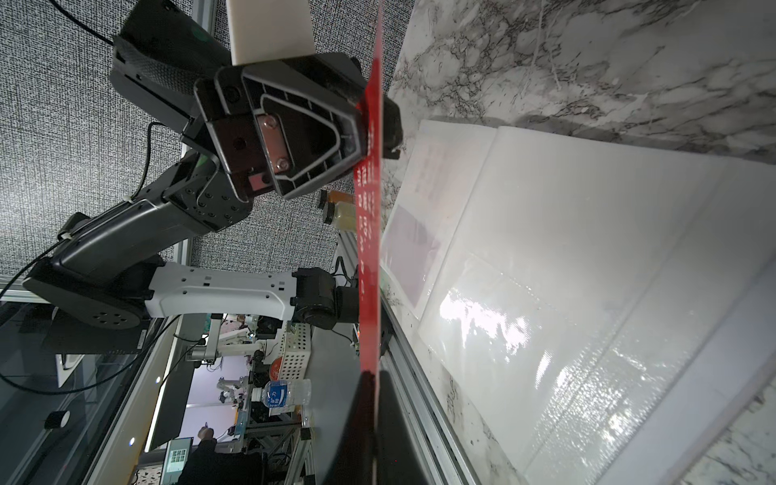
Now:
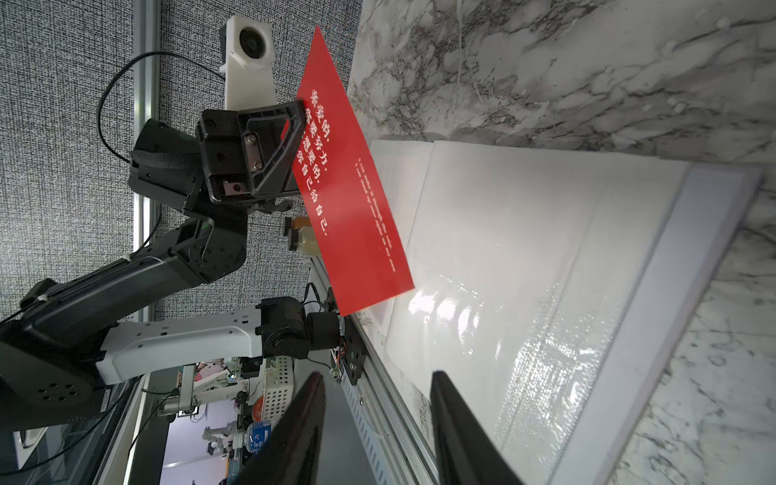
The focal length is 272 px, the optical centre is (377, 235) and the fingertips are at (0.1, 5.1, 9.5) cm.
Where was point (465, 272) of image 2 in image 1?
[520, 266]
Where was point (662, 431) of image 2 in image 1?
[740, 458]
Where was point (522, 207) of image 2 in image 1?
[599, 206]
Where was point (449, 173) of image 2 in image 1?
[513, 162]
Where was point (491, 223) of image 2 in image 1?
[558, 219]
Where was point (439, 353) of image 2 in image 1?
[479, 345]
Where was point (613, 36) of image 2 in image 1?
[747, 23]
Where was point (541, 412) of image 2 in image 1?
[593, 417]
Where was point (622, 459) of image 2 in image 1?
[685, 478]
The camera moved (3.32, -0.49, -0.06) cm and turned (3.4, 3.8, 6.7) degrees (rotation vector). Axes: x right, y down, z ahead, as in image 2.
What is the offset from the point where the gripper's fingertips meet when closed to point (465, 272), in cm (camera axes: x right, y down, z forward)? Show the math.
Match in image 1: (520, 266)
Lens distortion: small
Without the rotation = (520, 266) rotated by (-3.4, -3.8, -6.7) degrees = (502, 266)
Disparity in x = 502 − 465 = 37 px
Pixels from centre = 502 − 377 = 125 px
Depth = (focal length × move right − pixels from centre × move ahead) ÷ disparity = (272 × 3.32 − 125 × (-0.06)) ÷ 37 = (903.04 − (-7.5)) ÷ 37 = 910.54 ÷ 37 = 24.6 cm
Right of the camera ≈ 8.0 cm
Down from the camera ≈ 3.1 cm
Offset = (right, down, depth) − fingertips = (8.0, 3.1, 24.6) − (0.1, 5.1, 9.5) = (7.9, -2.0, 15.1) cm
If I closed now, would that point be between the fingertips? no
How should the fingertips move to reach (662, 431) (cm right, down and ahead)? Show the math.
Match in image 1: (740, 458)
Lens distortion: small
Without the rotation = (740, 458) rotated by (-3.4, -3.8, -6.7) degrees = (731, 423)
Disparity in x = 731 − 662 = 69 px
Pixels from centre = 731 − 377 = 354 px
Depth = (focal length × move right − pixels from centre × move ahead) ÷ disparity = (272 × 3.32 − 354 × (-0.06)) ÷ 69 = (903.04 − (-21.24)) ÷ 69 = 924.28 ÷ 69 = 13.4 cm
Right of the camera ≈ 14.1 cm
Down from the camera ≈ 9.1 cm
Offset = (right, down, depth) − fingertips = (14.1, 9.1, 13.4) − (0.1, 5.1, 9.5) = (14.0, 4.0, 3.9) cm
If I closed now, would that point be between the fingertips? no
